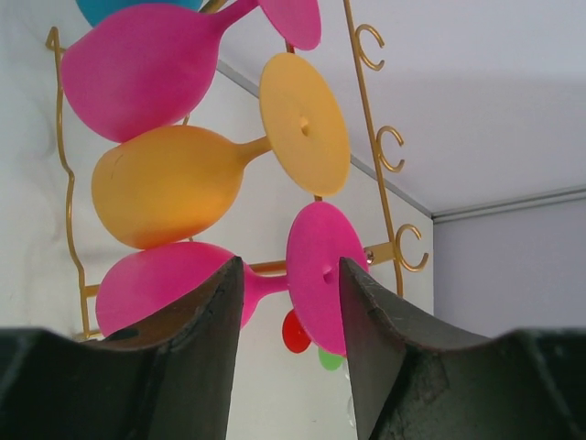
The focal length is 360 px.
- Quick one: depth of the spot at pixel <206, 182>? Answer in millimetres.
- 213 mm
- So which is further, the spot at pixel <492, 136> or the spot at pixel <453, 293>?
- the spot at pixel <453, 293>
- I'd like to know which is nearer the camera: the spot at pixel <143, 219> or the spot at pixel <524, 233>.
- the spot at pixel <143, 219>
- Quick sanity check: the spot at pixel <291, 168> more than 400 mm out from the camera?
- no
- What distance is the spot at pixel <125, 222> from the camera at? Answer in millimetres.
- 235 mm
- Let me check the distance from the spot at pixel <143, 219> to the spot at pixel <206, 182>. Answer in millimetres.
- 53 mm
